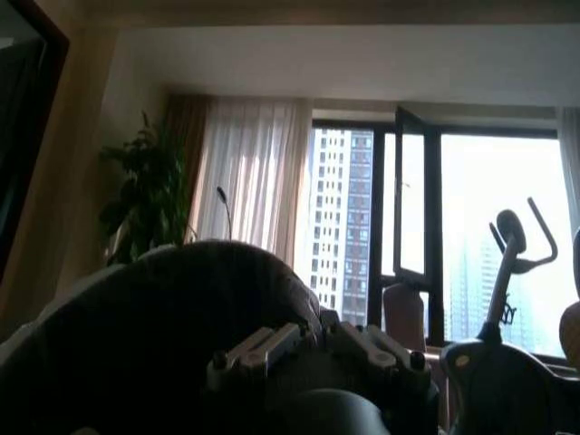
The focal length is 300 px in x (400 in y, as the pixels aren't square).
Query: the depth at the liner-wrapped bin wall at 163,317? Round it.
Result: 0.2 m
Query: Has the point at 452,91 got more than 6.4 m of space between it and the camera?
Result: No
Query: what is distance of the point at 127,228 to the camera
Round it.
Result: 2.3 m
